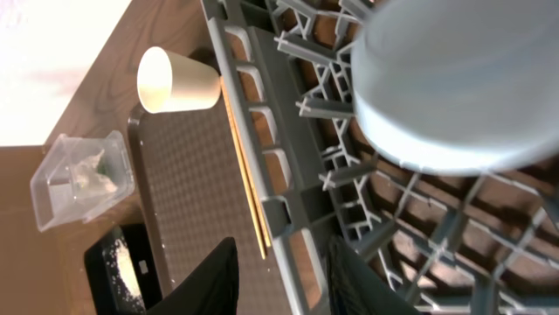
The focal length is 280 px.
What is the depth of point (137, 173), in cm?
53.9
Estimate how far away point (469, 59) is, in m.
0.13
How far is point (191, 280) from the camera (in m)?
0.07
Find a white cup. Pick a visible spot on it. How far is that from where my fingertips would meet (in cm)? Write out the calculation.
Where the fingertips would meet: pixel (276, 260), depth ~ 9.5 cm
White cup: pixel (179, 87), depth ~ 31.9 cm
Forward = object depth - fingertip depth = 31.9 - 9.5 = 22.4 cm
Right of the fingertips ~ -11.0 cm
Down from the fingertips ~ -11.3 cm
Straight-line distance = sqrt(forward**2 + right**2 + down**2) = sqrt(22.4**2 + (-11.0)**2 + (-11.3)**2) = 27.4 cm
